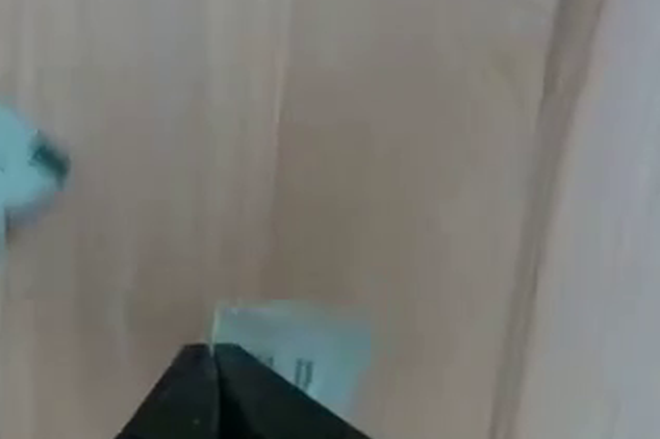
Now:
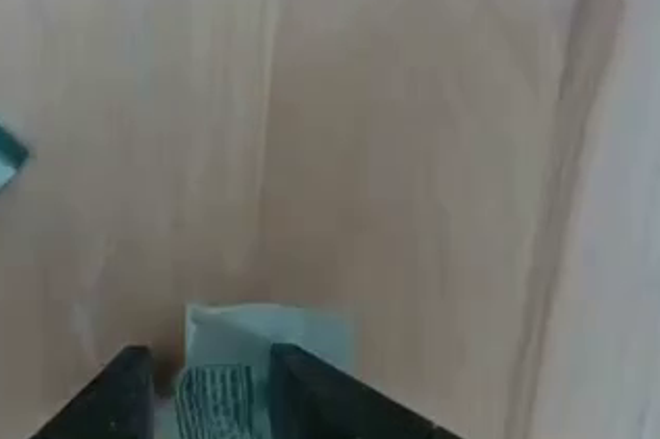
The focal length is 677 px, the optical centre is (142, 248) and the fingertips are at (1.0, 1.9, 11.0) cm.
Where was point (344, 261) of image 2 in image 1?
[348, 263]
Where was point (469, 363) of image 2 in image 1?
[460, 356]
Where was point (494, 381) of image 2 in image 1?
[483, 373]
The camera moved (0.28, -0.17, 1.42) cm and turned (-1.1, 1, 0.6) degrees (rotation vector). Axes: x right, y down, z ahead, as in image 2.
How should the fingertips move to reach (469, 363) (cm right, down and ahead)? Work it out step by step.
Same point in image 1: (460, 356)
Lens distortion: small
Without the rotation = (460, 356) rotated by (1.1, -1, -0.6) degrees = (446, 339)
Disparity in y = 339 - 363 = -24 px
Pixels from centre = 339 - 248 = 91 px
Depth = (focal length * move down - pixels from centre * move ahead) / disparity = (677 * (-0.17) - 91 * 1.42) / (-24) = (-115.09 - 129.22) / (-24) = -244.31 / (-24) = 10.2 cm
Right of the camera = (x - centre x) * depth / focal length = (469 - 142) * 10.2 / 677 = 4.9 cm
Down from the camera = (y - centre y) * depth / focal length = (363 - 248) * 10.2 / 677 = 1.7 cm
Offset = (right, down, depth) - fingertips = (4.9, 1.7, 10.2) - (1.0, 1.9, 11.0) = (3.9, -0.2, -0.8) cm
Between the fingers? maybe
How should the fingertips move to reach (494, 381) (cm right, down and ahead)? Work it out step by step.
Same point in image 1: (483, 373)
Lens distortion: small
Without the rotation = (483, 373) rotated by (1.1, -1, -0.6) degrees = (468, 355)
Disparity in x = 468 - 494 = -26 px
Pixels from centre = 468 - 142 = 326 px
Depth = (focal length * move right - pixels from centre * move ahead) / disparity = (677 * 0.28 - 326 * 1.42) / (-26) = (189.56 - 462.92) / (-26) = -273.36 / (-26) = 10.5 cm
Right of the camera = (x - centre x) * depth / focal length = (494 - 142) * 10.5 / 677 = 5.5 cm
Down from the camera = (y - centre y) * depth / focal length = (381 - 248) * 10.5 / 677 = 2.1 cm
Offset = (right, down, depth) - fingertips = (5.5, 2.1, 10.5) - (1.0, 1.9, 11.0) = (4.5, 0.2, -0.5) cm
Between the fingers? maybe
